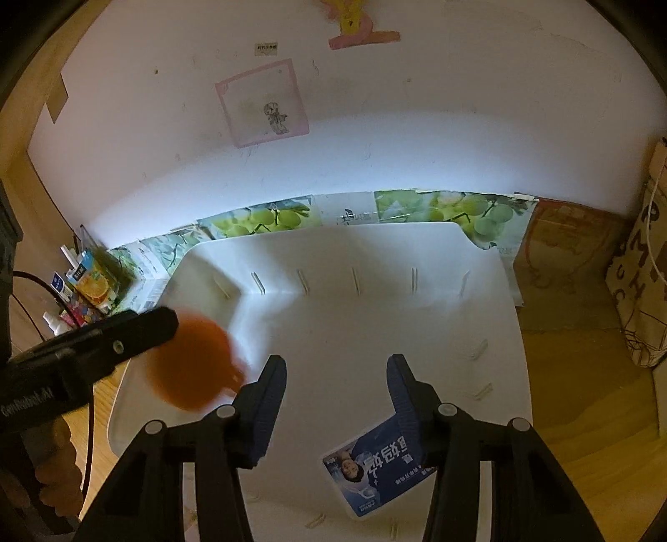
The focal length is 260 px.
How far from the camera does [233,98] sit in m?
0.158

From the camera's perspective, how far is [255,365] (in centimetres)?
25.3

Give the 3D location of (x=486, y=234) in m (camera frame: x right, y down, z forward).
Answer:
(0.149, -0.061, 0.223)

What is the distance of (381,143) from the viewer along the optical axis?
0.593ft

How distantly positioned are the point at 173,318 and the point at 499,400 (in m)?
0.204

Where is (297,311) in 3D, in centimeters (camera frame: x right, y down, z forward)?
(-4.5, 1.8, 28.3)

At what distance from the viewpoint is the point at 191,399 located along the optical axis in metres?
0.147

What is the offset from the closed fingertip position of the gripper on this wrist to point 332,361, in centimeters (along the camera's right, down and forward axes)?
(-0.6, 2.7, 11.0)

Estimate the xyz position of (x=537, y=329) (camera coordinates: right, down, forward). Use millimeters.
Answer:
(204, 35, 202)

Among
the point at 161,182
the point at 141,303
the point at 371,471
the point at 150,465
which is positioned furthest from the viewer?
the point at 141,303

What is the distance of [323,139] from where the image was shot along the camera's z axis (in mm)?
186

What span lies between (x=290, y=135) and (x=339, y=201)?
7.9 centimetres

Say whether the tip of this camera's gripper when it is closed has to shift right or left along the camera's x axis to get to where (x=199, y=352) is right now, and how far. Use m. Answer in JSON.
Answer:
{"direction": "left", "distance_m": 0.091}

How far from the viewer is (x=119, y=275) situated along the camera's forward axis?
41.9 cm

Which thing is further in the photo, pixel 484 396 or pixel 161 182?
pixel 161 182

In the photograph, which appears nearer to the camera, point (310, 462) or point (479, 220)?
point (310, 462)

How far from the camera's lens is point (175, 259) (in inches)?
13.86

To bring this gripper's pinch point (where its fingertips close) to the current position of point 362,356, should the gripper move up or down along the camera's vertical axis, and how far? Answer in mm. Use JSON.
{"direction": "down", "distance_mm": 21}

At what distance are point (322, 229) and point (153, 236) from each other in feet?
0.914

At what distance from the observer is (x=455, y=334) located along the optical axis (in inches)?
8.89

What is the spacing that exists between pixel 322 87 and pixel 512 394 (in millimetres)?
248

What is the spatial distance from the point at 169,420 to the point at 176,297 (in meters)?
0.136

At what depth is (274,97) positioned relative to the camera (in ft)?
0.518

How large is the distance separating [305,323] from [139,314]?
18.8cm

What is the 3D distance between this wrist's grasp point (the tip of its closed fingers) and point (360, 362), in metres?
0.108

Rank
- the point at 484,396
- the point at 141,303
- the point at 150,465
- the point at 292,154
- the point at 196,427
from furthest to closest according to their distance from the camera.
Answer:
the point at 141,303 → the point at 292,154 → the point at 484,396 → the point at 196,427 → the point at 150,465

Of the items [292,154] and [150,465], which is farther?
[292,154]
